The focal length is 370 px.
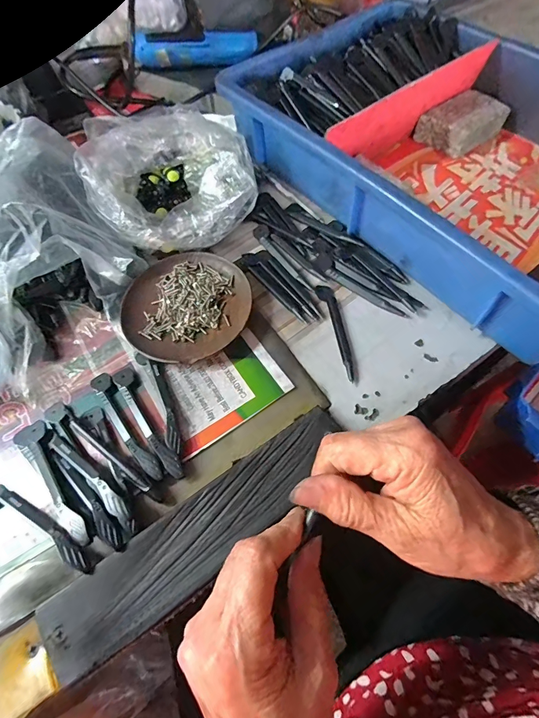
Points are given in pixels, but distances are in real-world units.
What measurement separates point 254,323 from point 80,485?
18.6 cm

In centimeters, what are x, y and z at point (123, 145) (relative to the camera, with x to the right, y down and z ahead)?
(-14.0, -20.4, 35.1)

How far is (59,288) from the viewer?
354 millimetres

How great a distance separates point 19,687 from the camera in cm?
21.6

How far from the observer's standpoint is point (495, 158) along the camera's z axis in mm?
431

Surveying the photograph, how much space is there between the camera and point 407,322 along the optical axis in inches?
12.81

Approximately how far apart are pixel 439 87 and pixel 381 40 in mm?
104

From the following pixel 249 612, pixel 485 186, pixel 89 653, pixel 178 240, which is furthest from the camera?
pixel 485 186

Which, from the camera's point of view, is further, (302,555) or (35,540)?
(35,540)

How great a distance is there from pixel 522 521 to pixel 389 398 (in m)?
0.123

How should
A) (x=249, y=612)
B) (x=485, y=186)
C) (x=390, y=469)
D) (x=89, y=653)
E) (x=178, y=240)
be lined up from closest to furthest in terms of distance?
(x=249, y=612) < (x=390, y=469) < (x=89, y=653) < (x=178, y=240) < (x=485, y=186)

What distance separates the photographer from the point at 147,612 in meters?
0.227

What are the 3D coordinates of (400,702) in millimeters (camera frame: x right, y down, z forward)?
(96, 250, 268)

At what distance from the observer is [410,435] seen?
0.176 metres

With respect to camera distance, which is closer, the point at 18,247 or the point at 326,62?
the point at 18,247

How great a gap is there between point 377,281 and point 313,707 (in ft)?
0.983

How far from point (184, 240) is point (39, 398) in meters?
0.188

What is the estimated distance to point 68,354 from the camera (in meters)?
0.326

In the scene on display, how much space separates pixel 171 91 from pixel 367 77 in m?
0.265

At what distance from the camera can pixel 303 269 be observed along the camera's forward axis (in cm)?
35.6

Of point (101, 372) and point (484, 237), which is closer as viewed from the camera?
point (101, 372)

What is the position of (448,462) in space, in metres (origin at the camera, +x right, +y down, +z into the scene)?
(0.086, 0.050, 0.176)

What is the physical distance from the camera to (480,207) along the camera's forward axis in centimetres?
38.9
